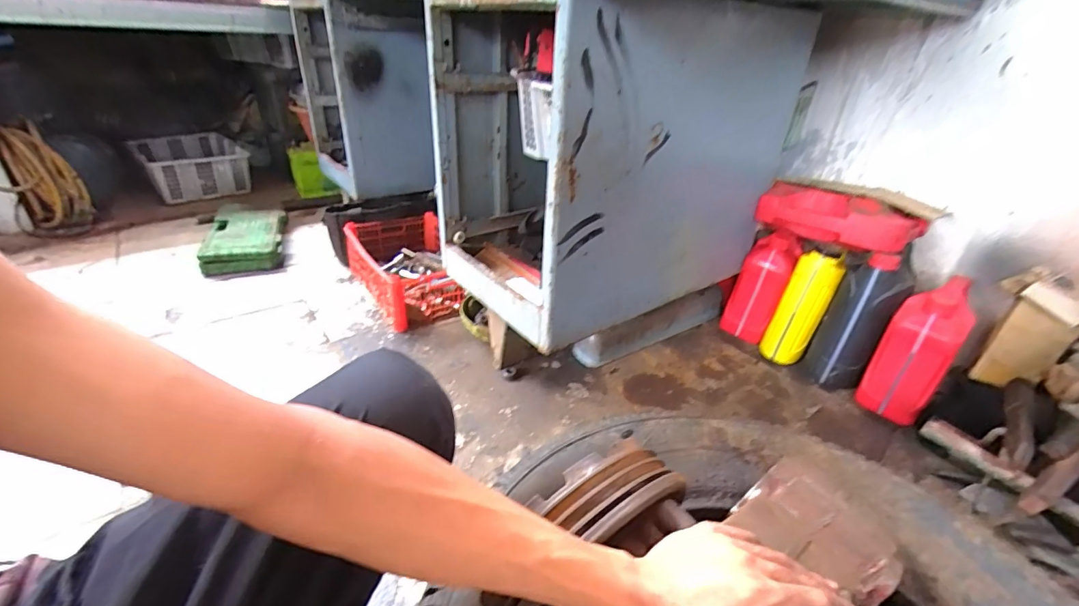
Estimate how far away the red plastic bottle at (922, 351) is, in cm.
95.4
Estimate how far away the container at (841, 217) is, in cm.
96.8
